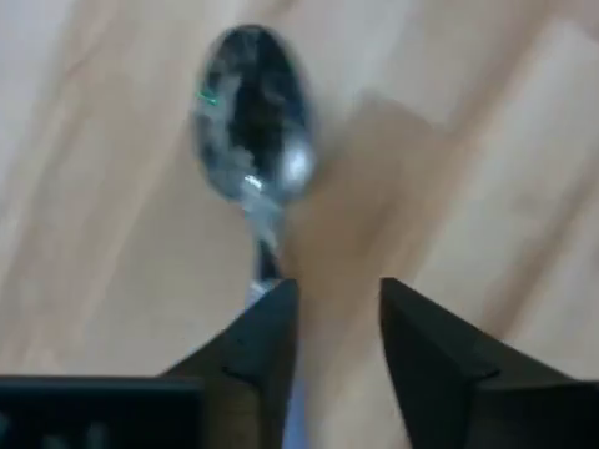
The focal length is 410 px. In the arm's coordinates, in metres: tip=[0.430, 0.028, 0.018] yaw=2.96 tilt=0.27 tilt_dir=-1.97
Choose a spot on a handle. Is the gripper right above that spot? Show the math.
Handle: at (267, 265)
Spot straight below the gripper: (334, 281)
Offset right in the image ≈ -0.021 m
Offset up in the image ≈ 0.006 m
Image right, in the arm's axes = (cos(yaw), sin(yaw)) = (cos(2.96), sin(2.96)) = (-0.984, 0.181)
Image up, in the arm's axes = (-sin(yaw), cos(yaw)) = (-0.181, -0.984)
Move = offset right * image right + offset up * image up = -0.021 * (-0.984, 0.181) + 0.006 * (-0.181, -0.984) = (0.020, -0.010) m
New position = tip + move = (0.430, 0.028) + (0.020, -0.010) = (0.450, 0.018) m
Distance to move = sqrt(0.020^2 + (-0.010)^2) = 0.022 m
Lined up (within 0.02 m)? 0.022 >= 0.02, so no
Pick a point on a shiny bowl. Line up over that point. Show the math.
Shiny bowl: at (252, 112)
Spot straight below the gripper: (334, 281)
Offset right in the image ≈ -0.024 m
Offset up in the image ≈ 0.049 m
Image right, in the arm's axes = (cos(yaw), sin(yaw)) = (cos(2.96), sin(2.96)) = (-0.984, 0.181)
Image up, in the arm's axes = (-sin(yaw), cos(yaw)) = (-0.181, -0.984)
Move = offset right * image right + offset up * image up = -0.024 * (-0.984, 0.181) + 0.049 * (-0.181, -0.984) = (0.015, -0.053) m
New position = tip + move = (0.430, 0.028) + (0.015, -0.053) = (0.445, -0.025) m
Distance to move = sqrt(0.015^2 + (-0.053)^2) = 0.055 m
Lined up before the move (within 0.02 m)? 0.055 >= 0.02, so no
